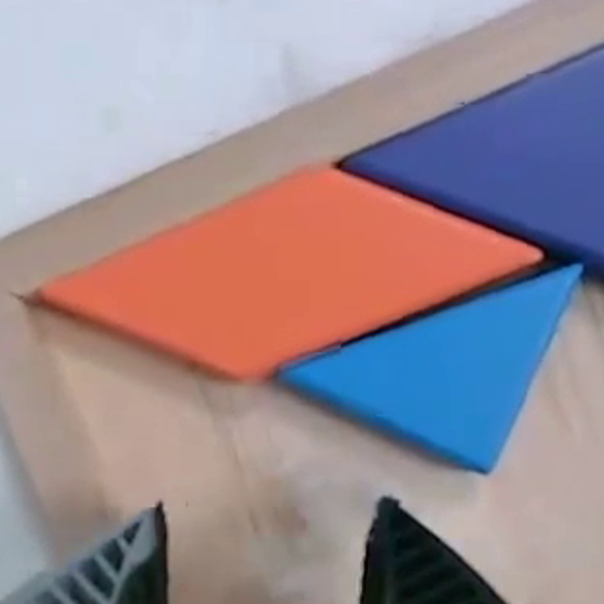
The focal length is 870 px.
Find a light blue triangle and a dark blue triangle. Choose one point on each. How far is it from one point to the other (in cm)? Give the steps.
Light blue triangle: at (450, 374), depth ~ 12.6 cm
Dark blue triangle: at (575, 159), depth ~ 12.7 cm
Gap across the image ~ 3.6 cm
Depth gap = 12.7 - 12.6 = 0.1 cm
Straight-line distance = sqrt(gap across the image**2 + depth gap**2) = sqrt(3.6**2 + 0.1**2) = 3.6 cm
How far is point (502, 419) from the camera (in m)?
0.125
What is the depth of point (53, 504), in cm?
13.4
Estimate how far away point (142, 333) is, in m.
0.130
